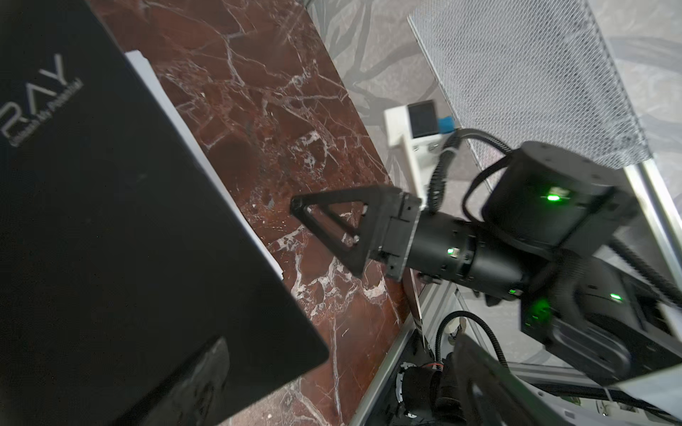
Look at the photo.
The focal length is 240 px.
1. distance the point at <616, 86> and the point at <442, 121>
a: 0.541 meters
b: 0.347 meters
c: 0.143 meters
d: 0.222 meters
b
2. Tell which is farther away: the point at <144, 393> or the point at <506, 289>.
a: the point at <144, 393>
b: the point at <506, 289>
b
3. Distance of the point at <464, 246> from the lens?
a: 0.200 meters
b: 0.058 meters
c: 0.372 meters
d: 0.108 meters
a
4. Measure the straight-line distance from the point at <399, 70> to the point at <506, 289>.
a: 1.185 meters
b: 0.768 meters
c: 0.322 meters
d: 0.497 meters
d
